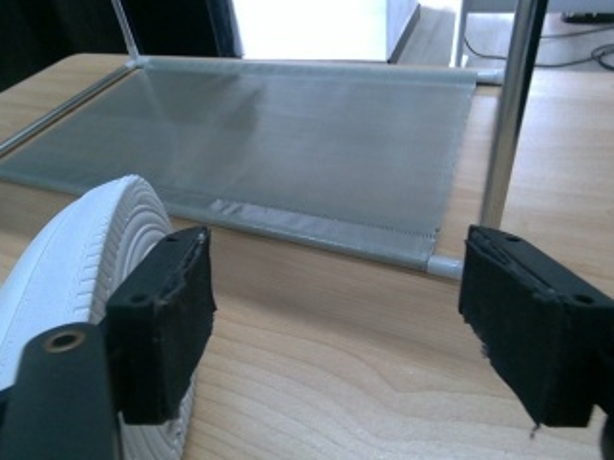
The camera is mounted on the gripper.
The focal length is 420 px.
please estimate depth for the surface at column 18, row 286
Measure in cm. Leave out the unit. 15
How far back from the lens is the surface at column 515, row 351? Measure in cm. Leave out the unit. 8
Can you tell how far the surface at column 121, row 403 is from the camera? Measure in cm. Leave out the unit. 7
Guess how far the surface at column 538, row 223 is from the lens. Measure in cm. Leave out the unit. 28
